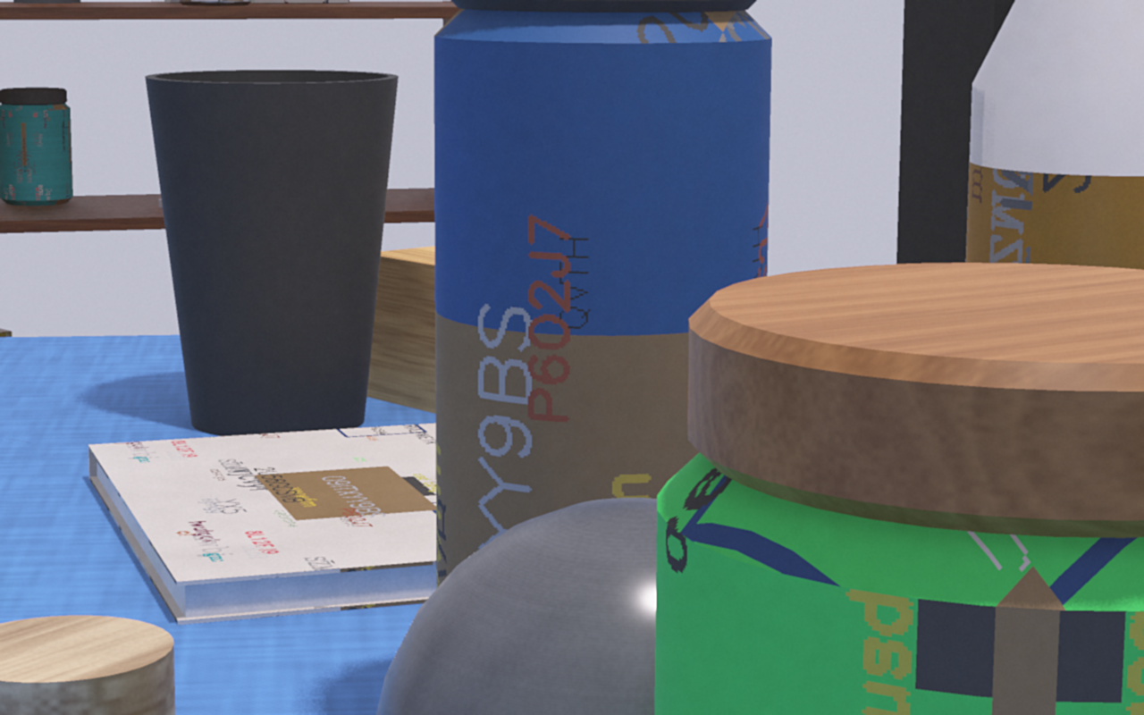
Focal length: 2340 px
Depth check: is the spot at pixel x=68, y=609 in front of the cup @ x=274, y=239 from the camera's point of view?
yes

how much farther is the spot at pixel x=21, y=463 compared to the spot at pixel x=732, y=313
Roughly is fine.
approx. 455 millimeters

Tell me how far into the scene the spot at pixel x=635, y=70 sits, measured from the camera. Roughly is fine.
approx. 398 millimeters

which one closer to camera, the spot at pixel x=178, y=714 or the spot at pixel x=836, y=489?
the spot at pixel x=836, y=489

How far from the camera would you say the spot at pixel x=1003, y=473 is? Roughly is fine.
approx. 196 millimeters

